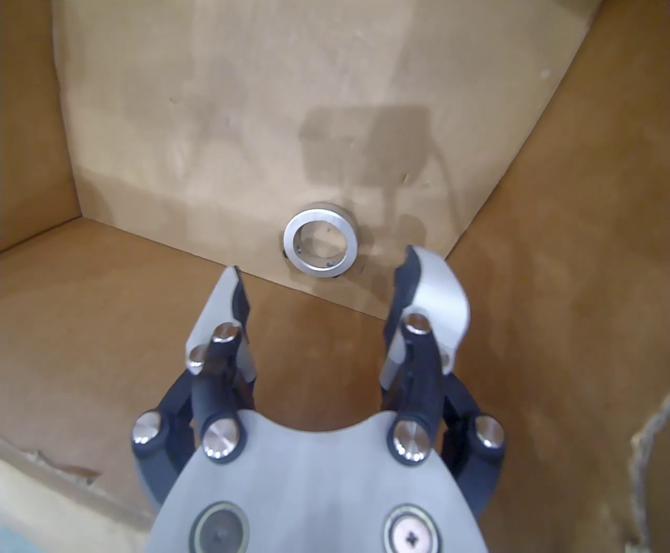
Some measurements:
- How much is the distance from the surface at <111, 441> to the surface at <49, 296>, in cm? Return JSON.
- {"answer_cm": 10.3}
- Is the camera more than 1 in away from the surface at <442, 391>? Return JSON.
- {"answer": true}
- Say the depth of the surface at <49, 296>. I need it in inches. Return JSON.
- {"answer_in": 5.5}
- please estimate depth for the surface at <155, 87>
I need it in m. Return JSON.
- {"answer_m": 0.142}
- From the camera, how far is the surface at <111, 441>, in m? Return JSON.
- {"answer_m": 0.100}
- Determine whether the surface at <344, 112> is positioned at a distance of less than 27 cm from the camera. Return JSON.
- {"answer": true}
